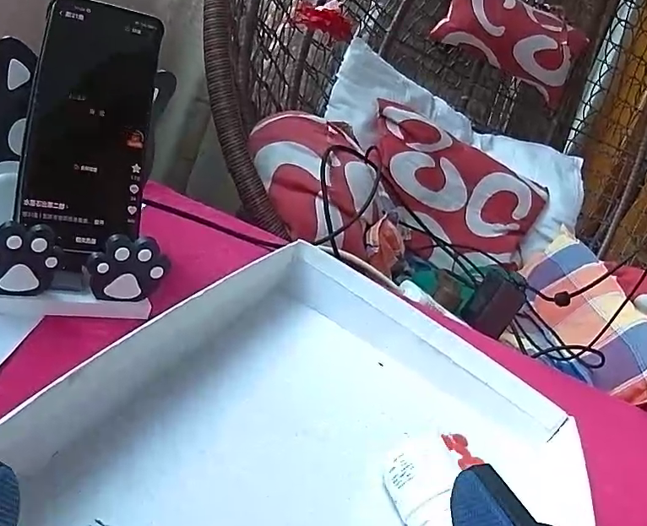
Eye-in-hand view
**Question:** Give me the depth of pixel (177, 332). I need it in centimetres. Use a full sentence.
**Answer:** Pixel (177, 332) has a depth from the camera of 24.5 cm.

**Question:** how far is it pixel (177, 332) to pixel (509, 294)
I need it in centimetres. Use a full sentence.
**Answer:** Pixel (509, 294) lies at a distance from pixel (177, 332) of about 40.4 cm.

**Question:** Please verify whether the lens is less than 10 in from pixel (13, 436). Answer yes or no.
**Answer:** Yes

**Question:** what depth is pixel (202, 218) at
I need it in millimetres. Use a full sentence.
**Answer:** The distance from the camera to pixel (202, 218) is 443 mm.

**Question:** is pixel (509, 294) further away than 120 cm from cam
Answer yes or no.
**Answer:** No

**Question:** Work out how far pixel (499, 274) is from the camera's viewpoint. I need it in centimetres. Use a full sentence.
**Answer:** From the viewpoint of this photo, pixel (499, 274) is 55.5 cm away.

